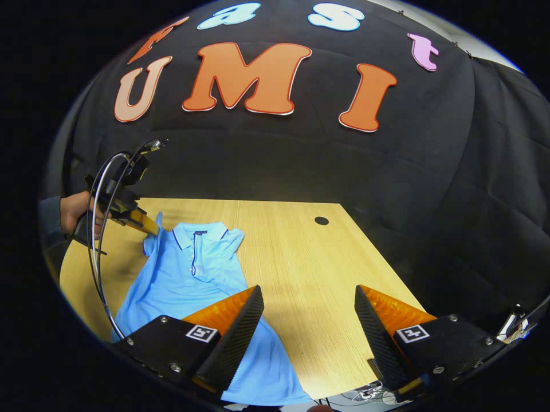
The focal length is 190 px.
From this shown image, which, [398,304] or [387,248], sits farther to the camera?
[387,248]

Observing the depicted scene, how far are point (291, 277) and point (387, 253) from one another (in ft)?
2.08

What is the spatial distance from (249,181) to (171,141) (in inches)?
13.12

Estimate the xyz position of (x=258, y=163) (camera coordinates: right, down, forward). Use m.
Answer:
(-0.058, -0.162, 0.603)

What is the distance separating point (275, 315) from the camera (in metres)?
0.29

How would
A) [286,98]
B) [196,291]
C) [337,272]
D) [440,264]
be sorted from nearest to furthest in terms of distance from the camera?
1. [196,291]
2. [337,272]
3. [286,98]
4. [440,264]

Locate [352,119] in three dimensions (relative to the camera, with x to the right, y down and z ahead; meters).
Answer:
(0.234, -0.321, 0.495)

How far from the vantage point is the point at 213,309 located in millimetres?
101

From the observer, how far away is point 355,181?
0.66 metres

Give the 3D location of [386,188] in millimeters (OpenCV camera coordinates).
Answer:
(437, -83, 630)

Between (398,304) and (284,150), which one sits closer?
(398,304)

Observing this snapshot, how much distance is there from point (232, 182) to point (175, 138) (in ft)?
0.93

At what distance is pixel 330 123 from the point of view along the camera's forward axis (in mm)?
511

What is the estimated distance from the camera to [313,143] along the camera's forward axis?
558 millimetres

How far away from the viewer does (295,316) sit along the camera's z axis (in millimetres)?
285

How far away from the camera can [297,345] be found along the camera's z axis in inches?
8.89

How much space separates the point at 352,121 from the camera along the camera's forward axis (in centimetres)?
50.0

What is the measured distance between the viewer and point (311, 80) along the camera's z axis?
0.42 meters

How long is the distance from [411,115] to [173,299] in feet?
3.01

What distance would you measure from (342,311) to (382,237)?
0.58m

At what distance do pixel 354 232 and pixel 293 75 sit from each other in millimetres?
601

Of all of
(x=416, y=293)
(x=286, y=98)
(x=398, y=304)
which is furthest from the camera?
(x=416, y=293)
